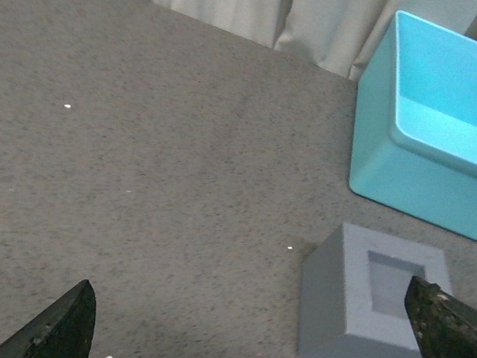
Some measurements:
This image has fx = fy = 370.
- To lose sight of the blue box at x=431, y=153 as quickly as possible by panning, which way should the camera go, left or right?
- Left
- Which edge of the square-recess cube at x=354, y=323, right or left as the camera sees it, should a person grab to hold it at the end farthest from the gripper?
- Right
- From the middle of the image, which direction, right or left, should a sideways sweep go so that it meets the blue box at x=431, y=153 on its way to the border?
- Right
